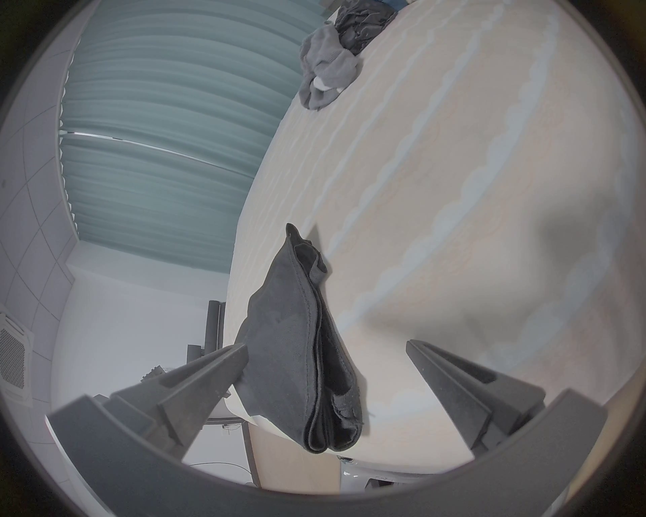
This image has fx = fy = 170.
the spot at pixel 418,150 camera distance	112 mm
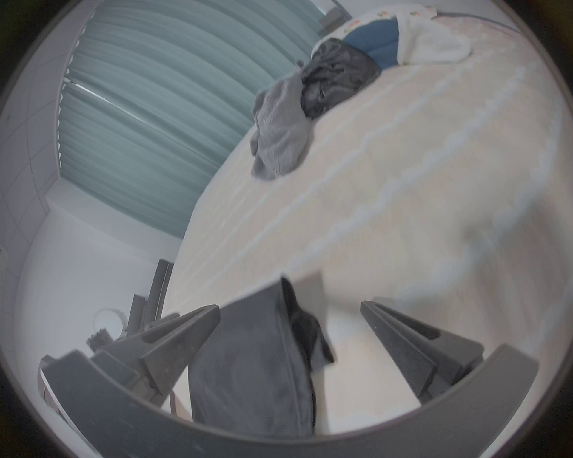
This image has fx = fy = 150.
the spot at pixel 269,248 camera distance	205 mm
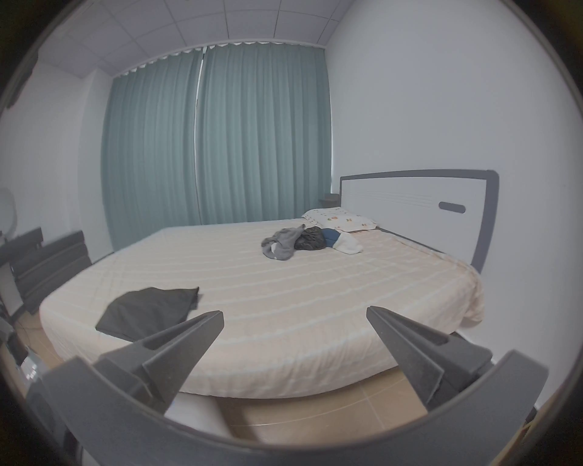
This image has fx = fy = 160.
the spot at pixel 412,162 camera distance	770 mm
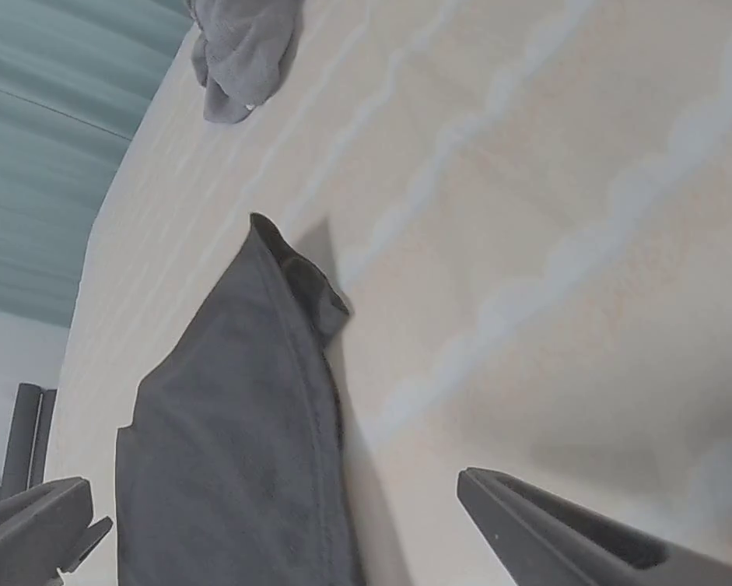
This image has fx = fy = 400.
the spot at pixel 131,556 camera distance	275 mm
